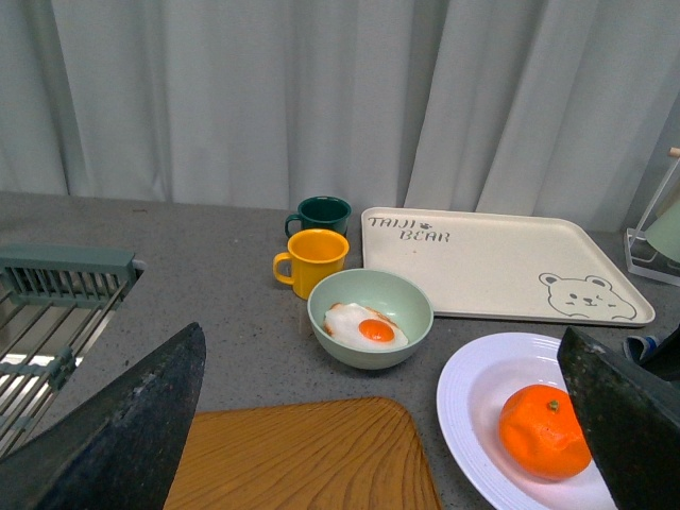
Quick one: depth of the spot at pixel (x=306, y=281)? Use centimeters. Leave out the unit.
52.1
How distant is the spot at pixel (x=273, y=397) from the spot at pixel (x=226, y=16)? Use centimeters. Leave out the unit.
50.8
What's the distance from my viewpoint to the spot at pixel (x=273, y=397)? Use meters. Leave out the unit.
0.414
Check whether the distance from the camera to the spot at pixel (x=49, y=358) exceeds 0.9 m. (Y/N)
N
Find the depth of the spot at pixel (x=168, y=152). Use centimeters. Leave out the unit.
70.7
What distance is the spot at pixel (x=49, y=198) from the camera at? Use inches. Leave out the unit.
29.6
